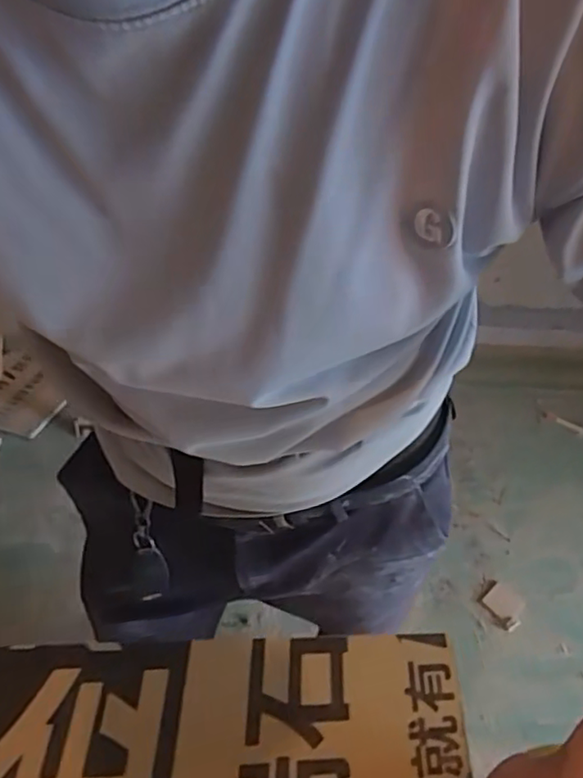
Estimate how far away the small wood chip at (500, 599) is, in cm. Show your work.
Edge pixels: (489, 588), (521, 615)
Real span ≈ 9.4 cm
Apparent span = √((521 - 489)² + (615 - 588)²) = 42 px
Focal length ≈ 600 px
Distance = focal length · real span / apparent span = 600 · 9.4 / 42 = 134.3 cm
